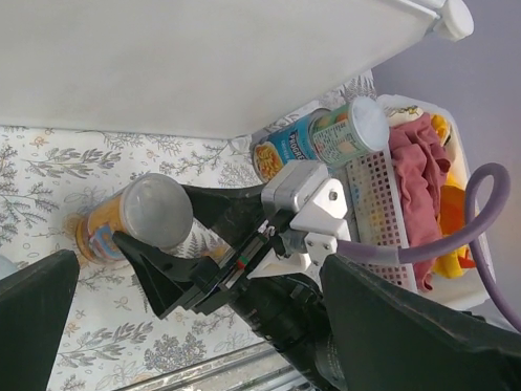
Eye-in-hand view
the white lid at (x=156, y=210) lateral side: Left.
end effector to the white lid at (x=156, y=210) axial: 138 mm.
